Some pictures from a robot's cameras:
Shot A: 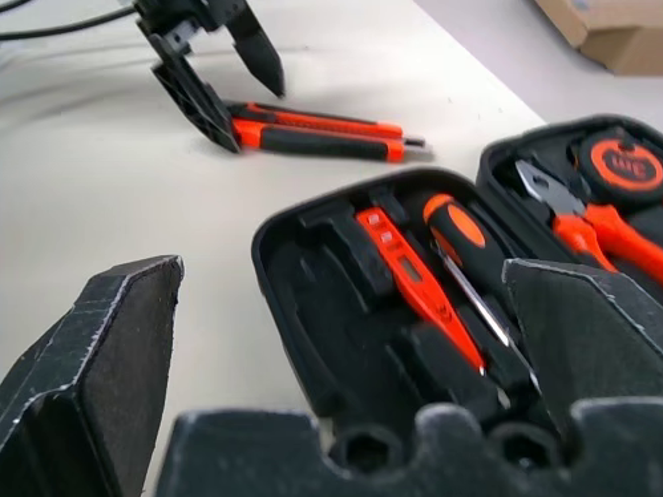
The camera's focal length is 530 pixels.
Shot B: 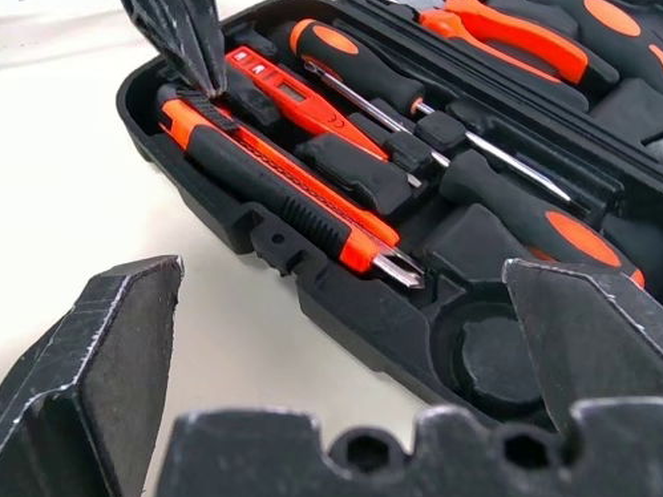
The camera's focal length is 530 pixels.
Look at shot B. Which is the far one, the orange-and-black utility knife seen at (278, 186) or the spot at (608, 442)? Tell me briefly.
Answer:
The orange-and-black utility knife seen at (278, 186) is more distant.
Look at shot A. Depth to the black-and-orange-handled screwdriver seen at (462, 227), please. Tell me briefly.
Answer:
11.3 inches from the camera.
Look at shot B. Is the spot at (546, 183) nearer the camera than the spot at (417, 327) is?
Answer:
no
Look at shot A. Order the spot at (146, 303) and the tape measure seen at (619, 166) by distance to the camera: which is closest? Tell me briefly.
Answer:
The spot at (146, 303), by the look of it.
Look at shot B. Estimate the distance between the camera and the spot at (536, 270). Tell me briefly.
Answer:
3.6 inches or so.
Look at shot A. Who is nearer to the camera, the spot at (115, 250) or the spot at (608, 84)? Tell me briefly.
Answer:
The spot at (115, 250), it seems.
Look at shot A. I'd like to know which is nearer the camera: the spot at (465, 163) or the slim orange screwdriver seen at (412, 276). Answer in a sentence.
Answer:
The closer one is the slim orange screwdriver seen at (412, 276).
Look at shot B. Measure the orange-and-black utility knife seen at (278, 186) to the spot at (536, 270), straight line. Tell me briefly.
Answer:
Roughly 5.4 inches.
